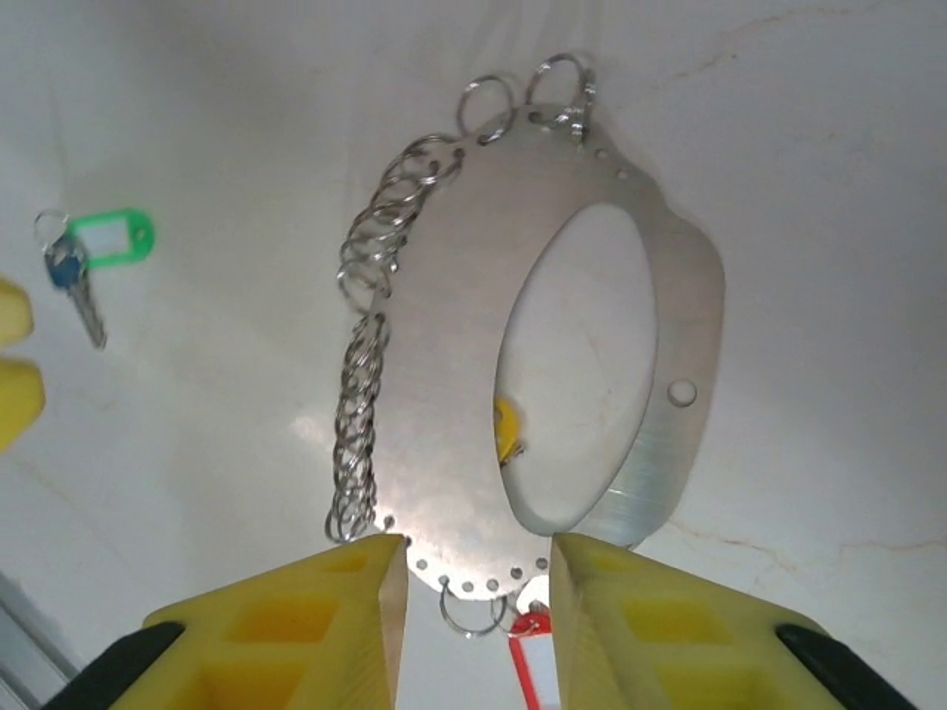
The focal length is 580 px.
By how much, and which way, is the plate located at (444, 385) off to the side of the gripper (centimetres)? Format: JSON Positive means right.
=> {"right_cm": -1.2}
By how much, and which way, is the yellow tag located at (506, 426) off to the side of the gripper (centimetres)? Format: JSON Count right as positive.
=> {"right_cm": 1.0}
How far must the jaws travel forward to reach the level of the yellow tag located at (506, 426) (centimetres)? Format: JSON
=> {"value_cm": 10.4}
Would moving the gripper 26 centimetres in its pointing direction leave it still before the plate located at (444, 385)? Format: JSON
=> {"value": false}
